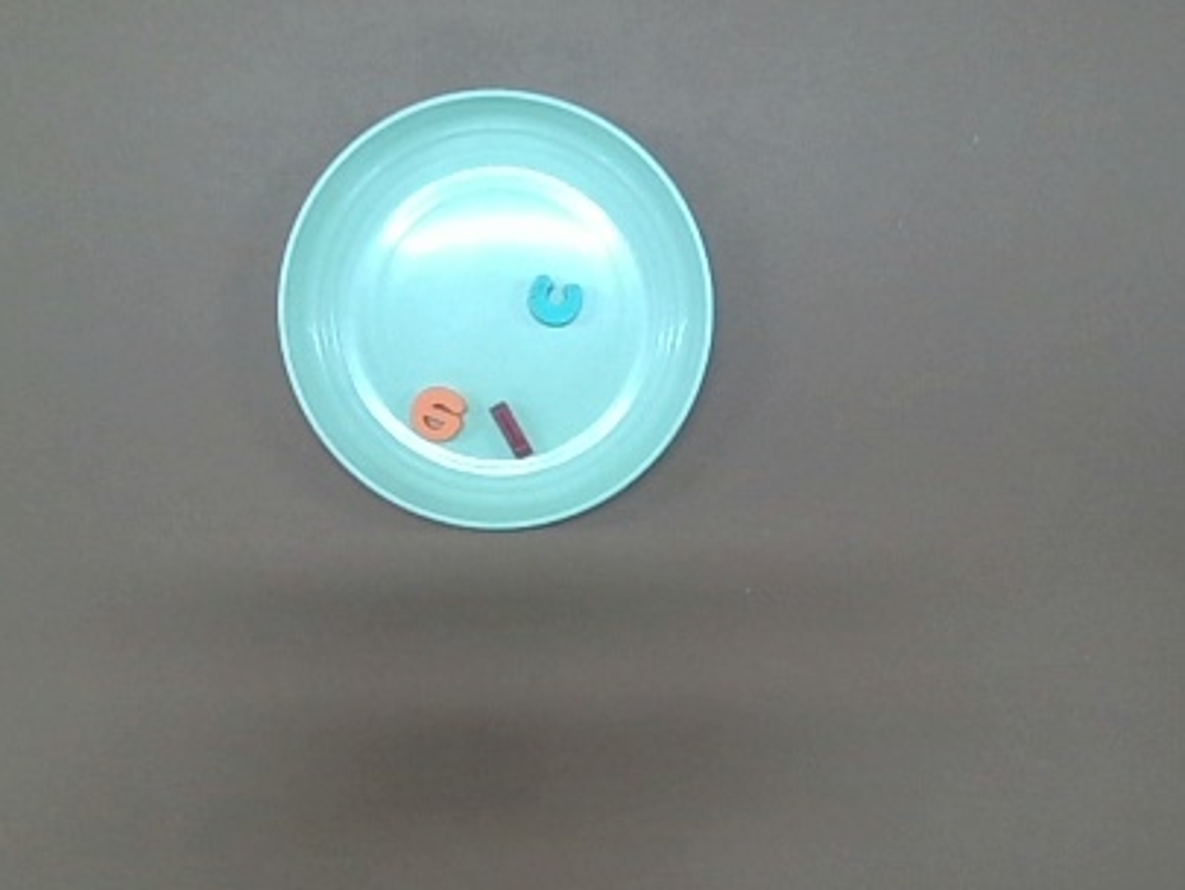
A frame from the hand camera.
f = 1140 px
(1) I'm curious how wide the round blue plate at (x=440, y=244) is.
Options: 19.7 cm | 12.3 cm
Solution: 19.7 cm
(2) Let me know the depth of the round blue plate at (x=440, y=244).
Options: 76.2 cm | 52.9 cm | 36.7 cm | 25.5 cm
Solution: 52.9 cm
